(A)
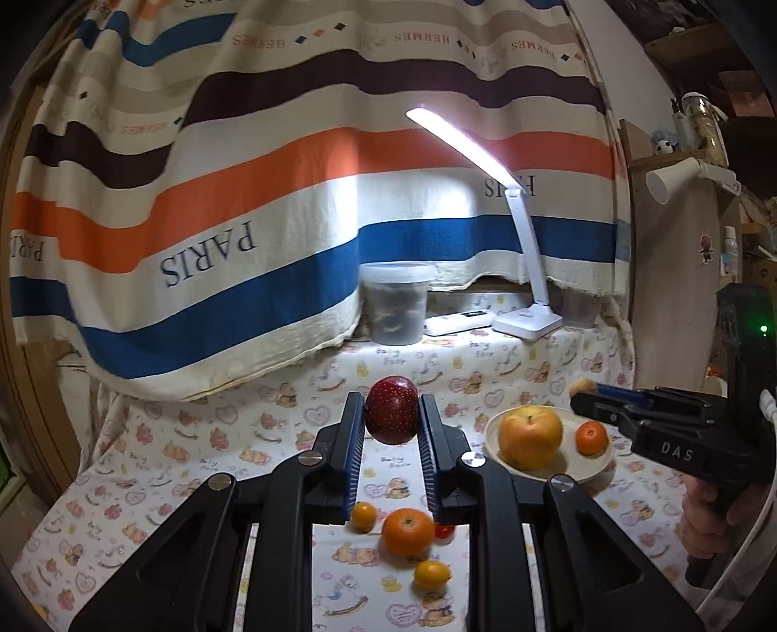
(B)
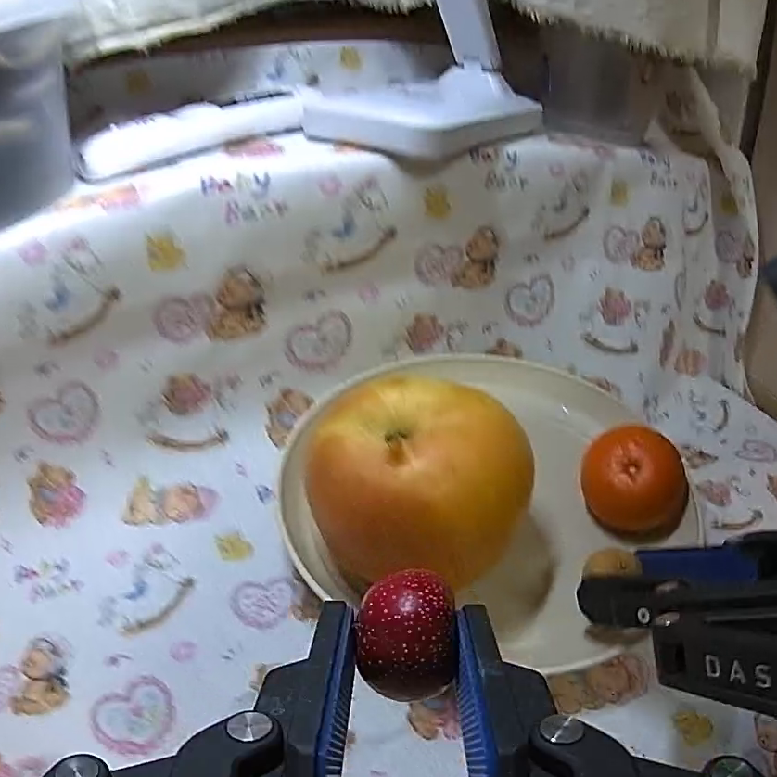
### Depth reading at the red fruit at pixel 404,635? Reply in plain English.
111 millimeters from the camera.

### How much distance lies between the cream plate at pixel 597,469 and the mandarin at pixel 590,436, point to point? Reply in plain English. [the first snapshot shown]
~52 millimeters

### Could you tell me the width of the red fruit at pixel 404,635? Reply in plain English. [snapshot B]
21 millimeters wide.

